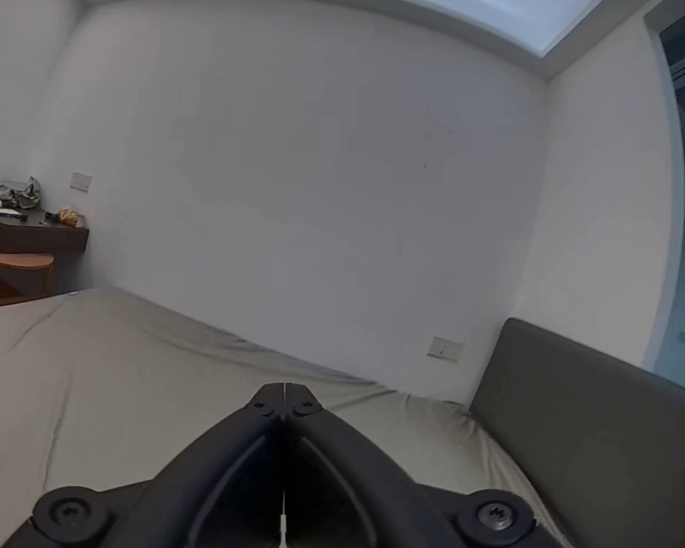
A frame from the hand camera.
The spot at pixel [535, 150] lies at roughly 55 inches from the camera.
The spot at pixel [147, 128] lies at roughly 51 inches from the camera.
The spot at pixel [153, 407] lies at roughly 27 inches from the camera.
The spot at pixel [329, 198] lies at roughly 54 inches from the camera.
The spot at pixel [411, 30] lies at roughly 52 inches from the camera.
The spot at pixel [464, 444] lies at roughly 43 inches from the camera.
